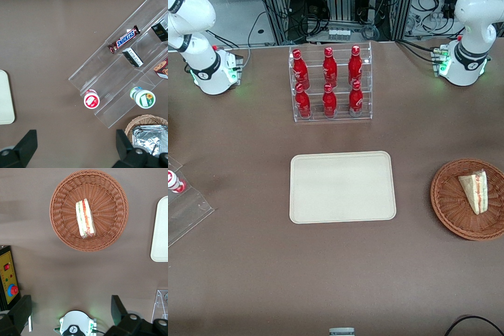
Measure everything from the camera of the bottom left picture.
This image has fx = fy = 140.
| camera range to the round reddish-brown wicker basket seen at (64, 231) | 56.1 centimetres |
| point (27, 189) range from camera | 54.7 centimetres |
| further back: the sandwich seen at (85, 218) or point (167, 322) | The sandwich seen at (85, 218) |
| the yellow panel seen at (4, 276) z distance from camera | 58.3 centimetres |
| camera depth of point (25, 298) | 13.6 centimetres |
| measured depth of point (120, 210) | 51.2 centimetres |
